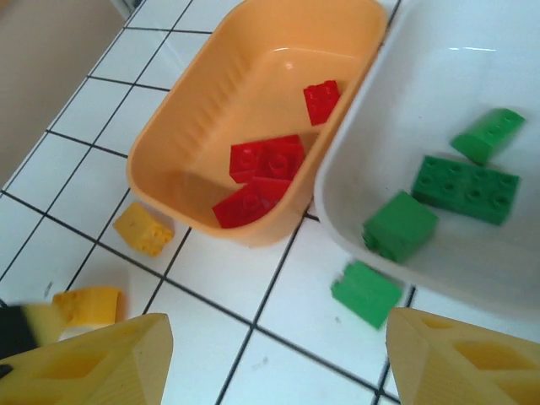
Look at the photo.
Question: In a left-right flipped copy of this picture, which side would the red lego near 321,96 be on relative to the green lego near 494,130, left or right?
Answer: right

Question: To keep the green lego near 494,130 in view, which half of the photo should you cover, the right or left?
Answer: left

